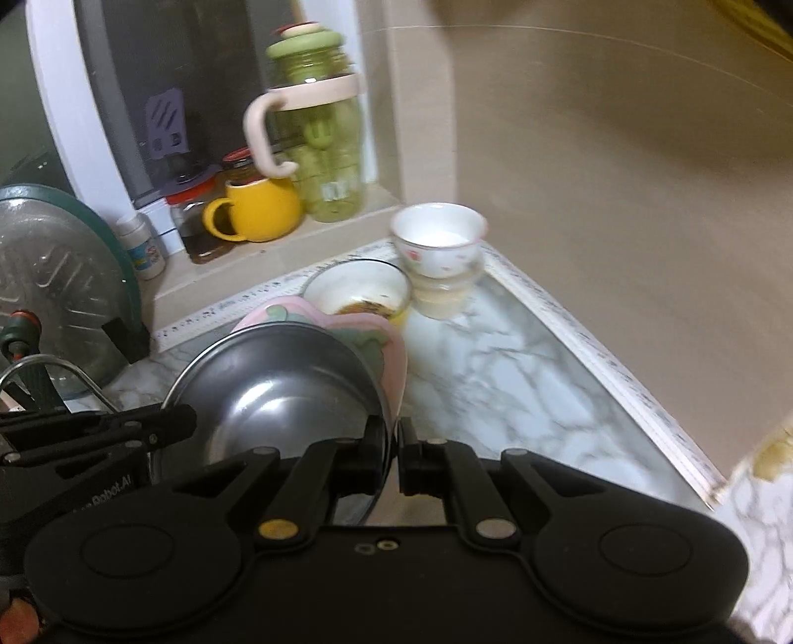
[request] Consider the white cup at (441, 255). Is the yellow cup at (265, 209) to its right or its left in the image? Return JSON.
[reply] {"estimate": "left"}
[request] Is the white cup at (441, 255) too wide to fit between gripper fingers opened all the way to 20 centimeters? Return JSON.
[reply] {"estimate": false}
